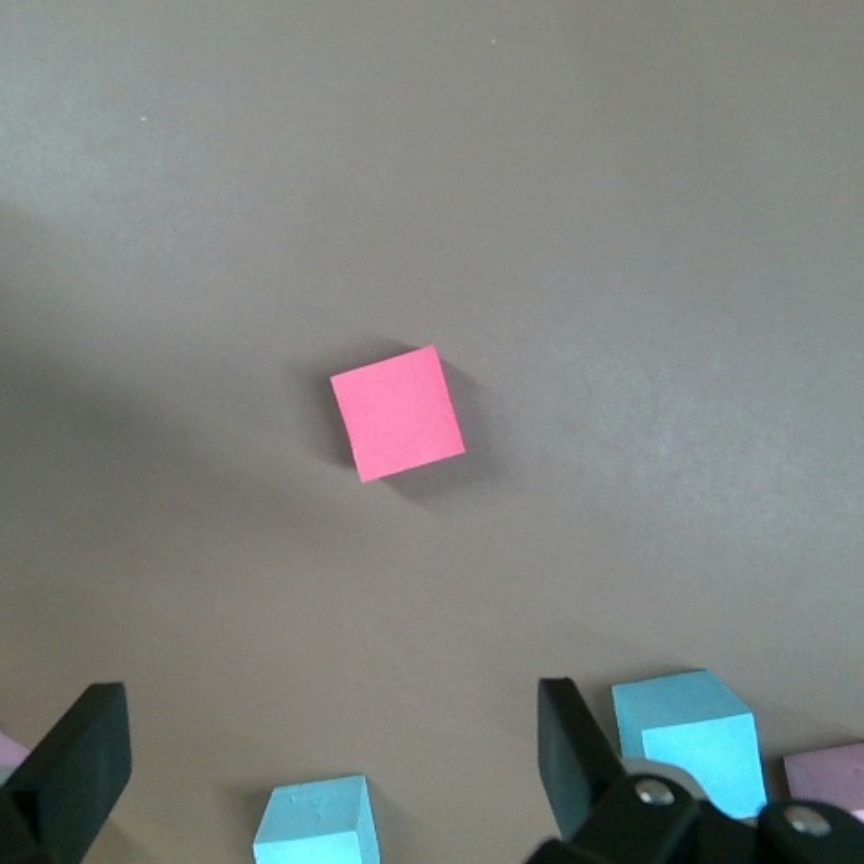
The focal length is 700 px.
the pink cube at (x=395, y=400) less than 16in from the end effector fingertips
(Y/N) Y
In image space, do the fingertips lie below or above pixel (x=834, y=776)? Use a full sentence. In the photo, the fingertips are above pixel (x=834, y=776).
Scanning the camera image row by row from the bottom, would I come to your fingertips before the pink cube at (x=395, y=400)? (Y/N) Y.
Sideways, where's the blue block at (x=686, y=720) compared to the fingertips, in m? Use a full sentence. Relative to the jaws, the side-to-side position of the blue block at (x=686, y=720) is 0.182m right.
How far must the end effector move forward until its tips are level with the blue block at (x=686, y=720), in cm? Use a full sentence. The approach depth from the fingertips to the blue block at (x=686, y=720) is about 20.3cm.
